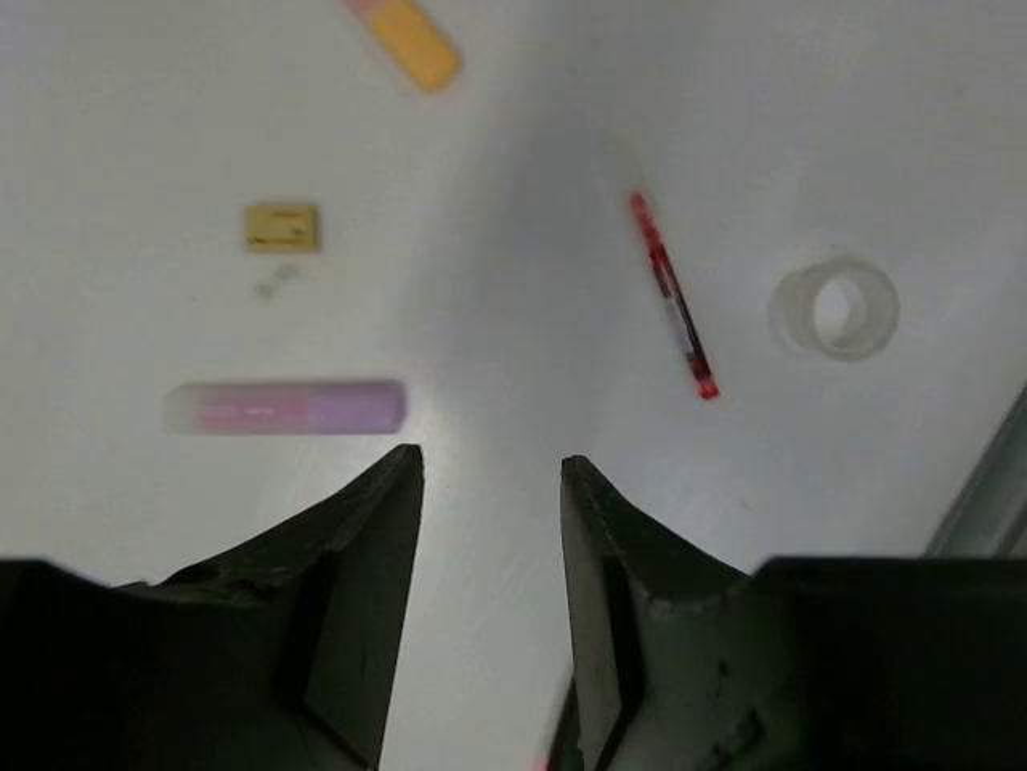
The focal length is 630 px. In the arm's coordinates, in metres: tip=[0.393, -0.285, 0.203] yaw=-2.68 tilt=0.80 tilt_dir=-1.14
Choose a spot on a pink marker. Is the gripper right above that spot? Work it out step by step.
Pink marker: pixel (284, 407)
Where the gripper would land: (491, 395)
Error right in the picture ≈ -0.108 m
Error up in the picture ≈ -0.006 m
Picture right, in the arm's axes = (cos(yaw), sin(yaw)) = (cos(-2.68), sin(-2.68)) = (-0.895, -0.445)
Picture up, in the arm's axes = (-sin(yaw), cos(yaw)) = (0.445, -0.895)
Move = error right × picture right + error up × picture up = -0.108 × (-0.895, -0.445) + (-0.006) × (0.445, -0.895) = (0.094, 0.053) m
Goal = tip + move = (0.393, -0.285) + (0.094, 0.053) = (0.487, -0.232) m
Length of the move = √(0.094² + 0.053²) = 0.108 m
Lined up (within 0.02 m)? 0.108 ≥ 0.02, so no
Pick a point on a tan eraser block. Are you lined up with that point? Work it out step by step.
Tan eraser block: pixel (283, 225)
Where the gripper would land: (491, 395)
Error right in the picture ≈ -0.103 m
Error up in the picture ≈ 0.083 m
Picture right, in the arm's axes = (cos(yaw), sin(yaw)) = (cos(-2.68), sin(-2.68)) = (-0.895, -0.445)
Picture up, in the arm's axes = (-sin(yaw), cos(yaw)) = (0.445, -0.895)
Move = error right × picture right + error up × picture up = -0.103 × (-0.895, -0.445) + 0.083 × (0.445, -0.895) = (0.129, -0.028) m
Goal = tip + move = (0.393, -0.285) + (0.129, -0.028) = (0.522, -0.313) m
Length of the move = √(0.129² + (-0.028)²) = 0.132 m
Lined up (within 0.02 m)? 0.132 ≥ 0.02, so no
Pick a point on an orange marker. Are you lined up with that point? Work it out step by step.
Orange marker: pixel (409, 36)
Where the gripper would land: (491, 395)
Error right in the picture ≈ -0.040 m
Error up in the picture ≈ 0.171 m
Picture right, in the arm's axes = (cos(yaw), sin(yaw)) = (cos(-2.68), sin(-2.68)) = (-0.895, -0.445)
Picture up, in the arm's axes = (-sin(yaw), cos(yaw)) = (0.445, -0.895)
Move = error right × picture right + error up × picture up = -0.040 × (-0.895, -0.445) + 0.171 × (0.445, -0.895) = (0.112, -0.135) m
Goal = tip + move = (0.393, -0.285) + (0.112, -0.135) = (0.505, -0.420) m
Length of the move = √(0.112² + (-0.135)²) = 0.175 m
Lined up (within 0.02 m)? 0.175 ≥ 0.02, so no
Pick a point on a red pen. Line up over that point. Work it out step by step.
Red pen: pixel (669, 299)
Where the gripper would land: (491, 395)
Error right in the picture ≈ 0.092 m
Error up in the picture ≈ 0.052 m
Picture right, in the arm's axes = (cos(yaw), sin(yaw)) = (cos(-2.68), sin(-2.68)) = (-0.895, -0.445)
Picture up, in the arm's axes = (-sin(yaw), cos(yaw)) = (0.445, -0.895)
Move = error right × picture right + error up × picture up = 0.092 × (-0.895, -0.445) + 0.052 × (0.445, -0.895) = (-0.059, -0.087) m
Goal = tip + move = (0.393, -0.285) + (-0.059, -0.087) = (0.334, -0.372) m
Length of the move = √((-0.059)² + (-0.087)²) = 0.105 m
Lined up before the move (within 0.02 m)? 0.105 ≥ 0.02, so no
